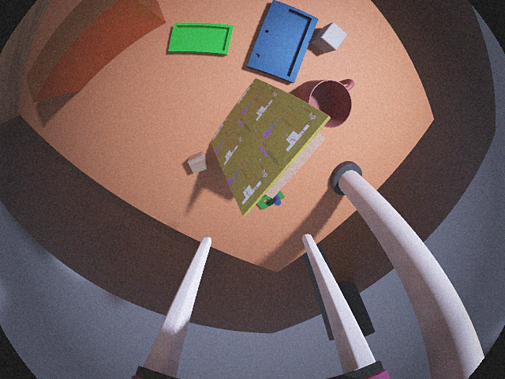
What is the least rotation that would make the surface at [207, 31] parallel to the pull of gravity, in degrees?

90 degrees

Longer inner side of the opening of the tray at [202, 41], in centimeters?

9.7 cm

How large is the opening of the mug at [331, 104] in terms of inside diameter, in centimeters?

7.9 cm

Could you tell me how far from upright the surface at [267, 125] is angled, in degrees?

22 degrees

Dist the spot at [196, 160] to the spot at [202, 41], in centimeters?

22.9 cm

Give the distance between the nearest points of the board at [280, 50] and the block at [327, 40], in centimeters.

0.7 cm

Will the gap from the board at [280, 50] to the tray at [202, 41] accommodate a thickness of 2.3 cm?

Yep

